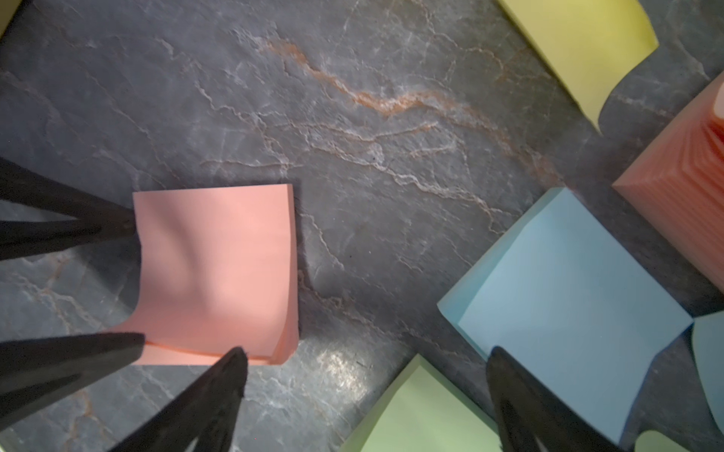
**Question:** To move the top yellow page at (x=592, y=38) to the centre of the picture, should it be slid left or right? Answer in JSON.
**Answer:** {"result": "left"}

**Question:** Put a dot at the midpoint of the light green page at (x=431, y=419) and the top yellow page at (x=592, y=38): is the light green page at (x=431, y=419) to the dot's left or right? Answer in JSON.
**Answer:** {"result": "left"}

